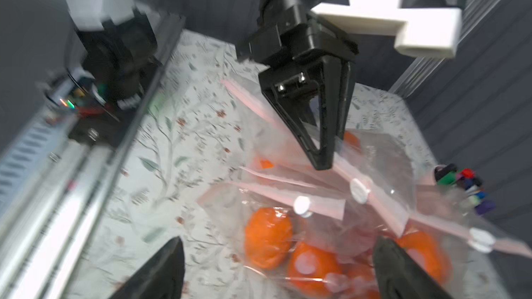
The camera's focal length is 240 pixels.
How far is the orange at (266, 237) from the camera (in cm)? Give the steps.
Physical size ≈ 6.4 cm
Opposite edges: (245, 237), (291, 239)
Size in pixels = √((291 − 245)² + (239 − 237)²) = 46 px
Distance = focal length × physical size / size in pixels = 240 × 6.4 / 46 = 33.4 cm
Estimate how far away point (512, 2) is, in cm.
57.7
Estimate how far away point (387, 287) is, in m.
0.09
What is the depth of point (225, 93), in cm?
51.3
